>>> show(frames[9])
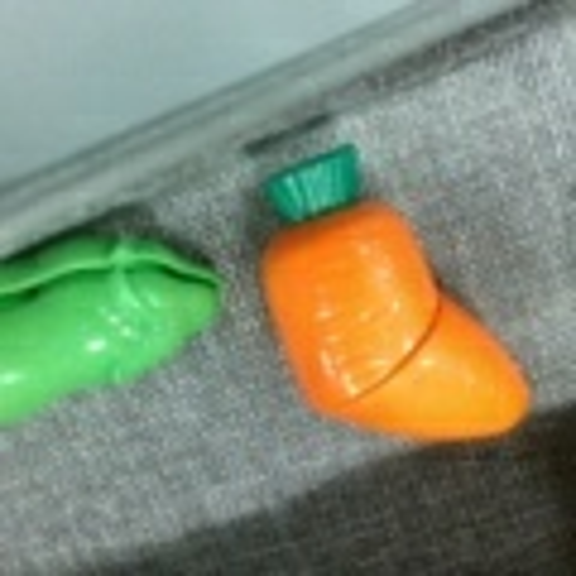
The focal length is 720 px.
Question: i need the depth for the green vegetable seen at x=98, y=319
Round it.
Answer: 15 centimeters

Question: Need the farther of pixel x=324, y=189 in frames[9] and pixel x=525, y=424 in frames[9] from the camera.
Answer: pixel x=525, y=424 in frames[9]

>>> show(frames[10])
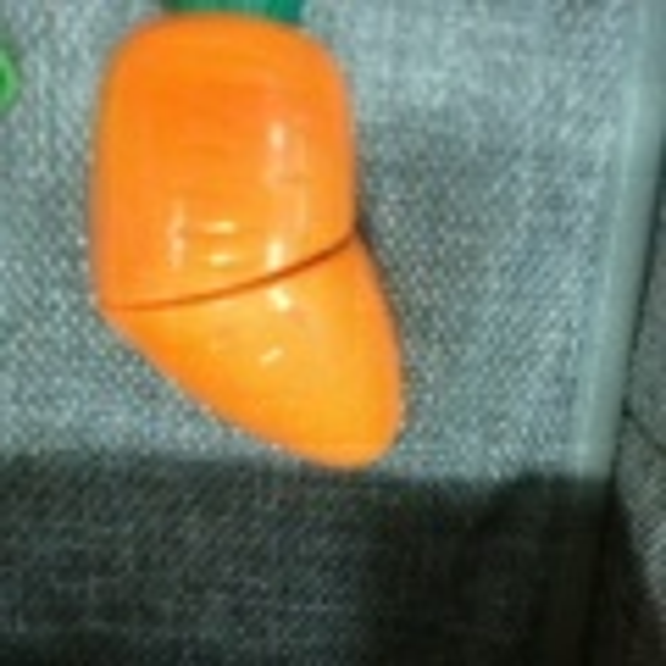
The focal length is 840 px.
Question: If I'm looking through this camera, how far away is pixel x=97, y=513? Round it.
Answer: 15 centimeters

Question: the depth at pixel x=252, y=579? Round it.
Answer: 15 centimeters

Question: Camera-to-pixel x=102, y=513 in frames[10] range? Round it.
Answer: 15 centimeters

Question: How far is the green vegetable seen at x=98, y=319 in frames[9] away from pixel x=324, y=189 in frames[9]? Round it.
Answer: 5 centimeters

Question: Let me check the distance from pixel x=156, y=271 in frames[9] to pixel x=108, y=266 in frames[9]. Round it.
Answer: 1 centimeter

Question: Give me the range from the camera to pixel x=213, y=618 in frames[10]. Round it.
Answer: 15 centimeters

